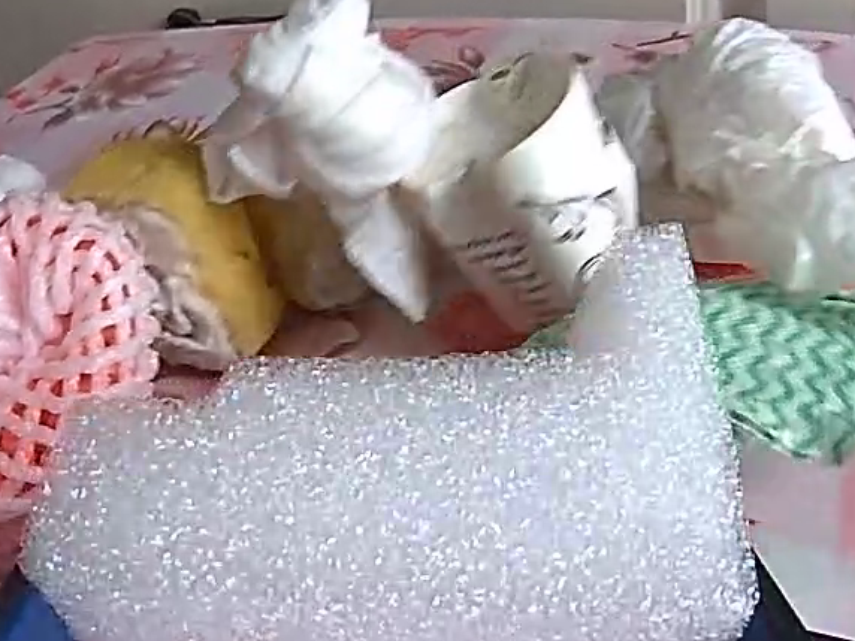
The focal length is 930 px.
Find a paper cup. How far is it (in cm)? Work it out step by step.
Position in the image: (529, 187)
Edge pixels: (438, 239), (618, 143)
Apparent size = √((618 − 438)² + (239 − 143)²) = 204 px
Physical size ≈ 4.8 cm
Distance = focal length × physical size / apparent size = 930 × 4.8 / 204 = 21.9 cm
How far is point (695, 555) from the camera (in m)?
0.095
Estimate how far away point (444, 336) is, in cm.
26.4
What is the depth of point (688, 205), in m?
0.241
